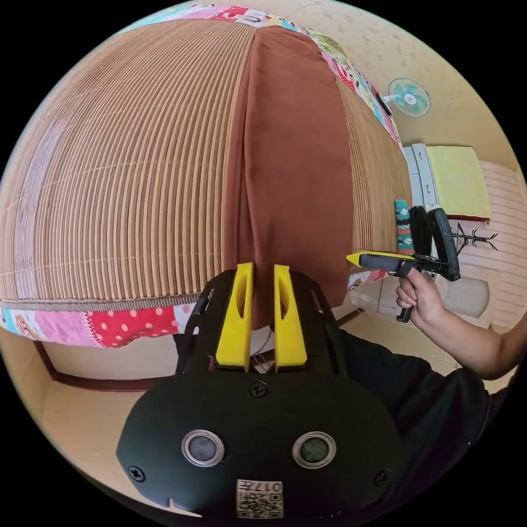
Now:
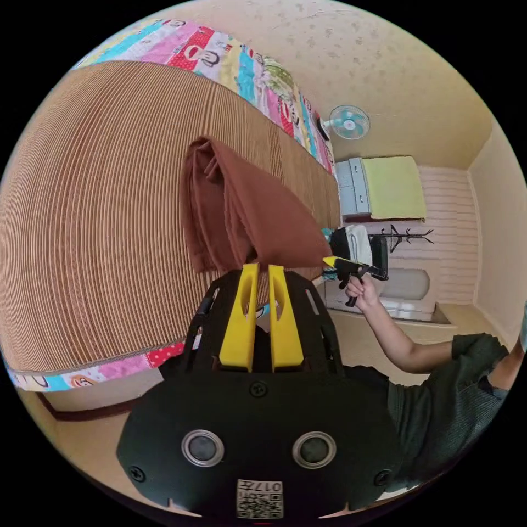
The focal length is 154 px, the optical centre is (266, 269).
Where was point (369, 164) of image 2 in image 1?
[433, 152]
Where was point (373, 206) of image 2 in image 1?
[440, 199]
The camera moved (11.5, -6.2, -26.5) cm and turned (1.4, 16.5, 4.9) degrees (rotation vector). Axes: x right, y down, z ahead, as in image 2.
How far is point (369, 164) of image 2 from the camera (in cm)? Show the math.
Same point in image 1: (433, 152)
Lens distortion: too large to triangulate
Depth by eye: about 168.1 cm
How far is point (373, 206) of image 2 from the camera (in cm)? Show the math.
Same point in image 1: (440, 199)
Lens distortion: too large to triangulate
Depth by eye: about 186.5 cm
